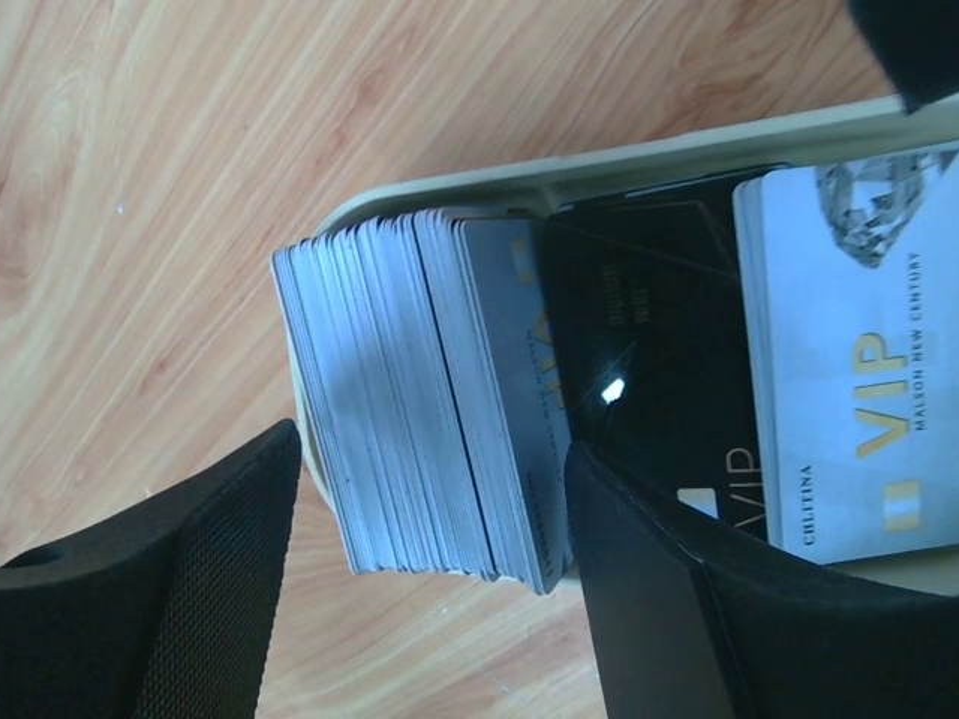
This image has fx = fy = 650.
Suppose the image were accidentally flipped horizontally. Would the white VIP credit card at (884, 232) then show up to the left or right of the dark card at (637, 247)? left
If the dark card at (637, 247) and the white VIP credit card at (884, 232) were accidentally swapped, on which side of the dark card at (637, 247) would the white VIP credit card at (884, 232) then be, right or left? left
